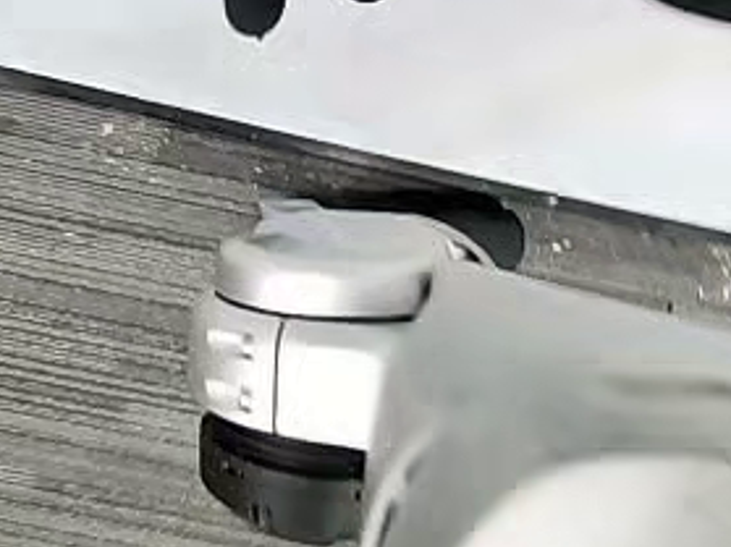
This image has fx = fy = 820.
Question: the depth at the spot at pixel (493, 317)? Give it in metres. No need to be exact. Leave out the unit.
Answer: 0.12

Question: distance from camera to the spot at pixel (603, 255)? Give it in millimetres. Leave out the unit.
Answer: 670

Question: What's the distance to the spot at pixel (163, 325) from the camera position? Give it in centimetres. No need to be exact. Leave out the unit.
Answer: 59

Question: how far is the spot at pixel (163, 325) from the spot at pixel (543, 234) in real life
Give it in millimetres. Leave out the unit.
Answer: 294

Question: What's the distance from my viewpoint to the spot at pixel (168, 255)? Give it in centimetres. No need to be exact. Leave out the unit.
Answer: 59

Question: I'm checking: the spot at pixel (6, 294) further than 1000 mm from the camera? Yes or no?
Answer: no

